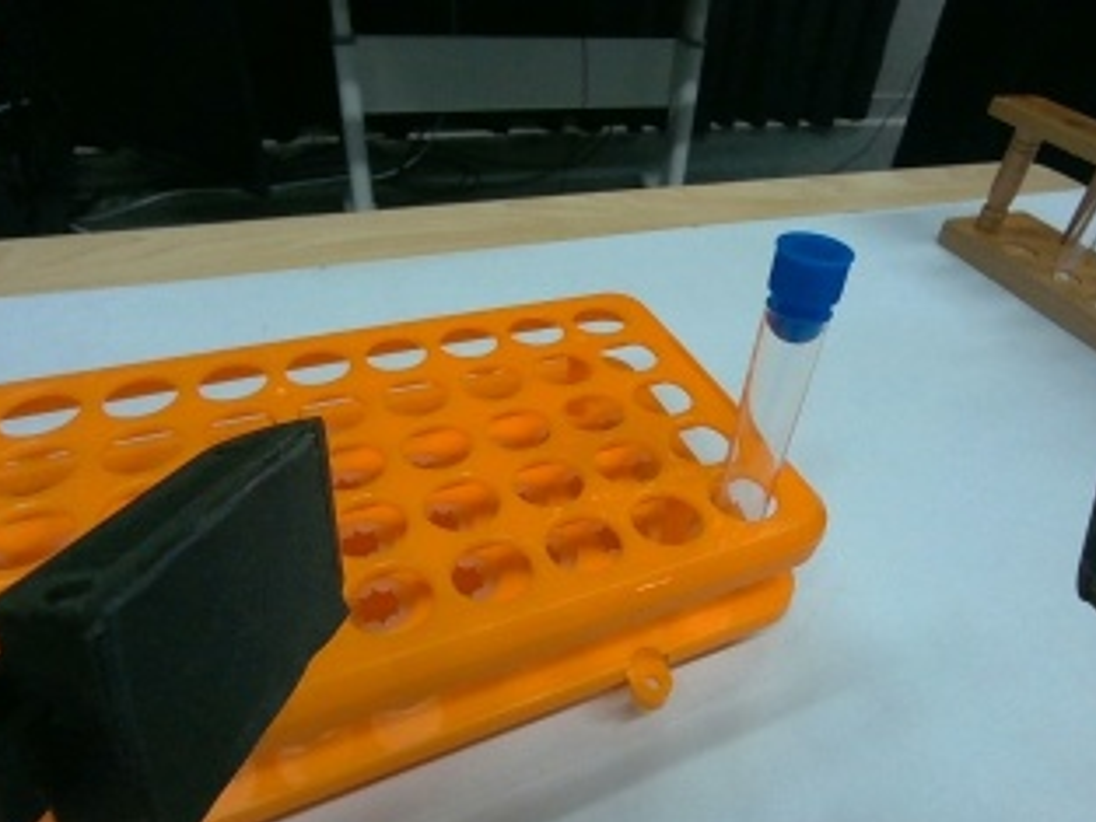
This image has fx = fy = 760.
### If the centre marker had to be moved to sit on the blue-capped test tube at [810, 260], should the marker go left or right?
right

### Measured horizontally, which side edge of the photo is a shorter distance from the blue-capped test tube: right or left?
right

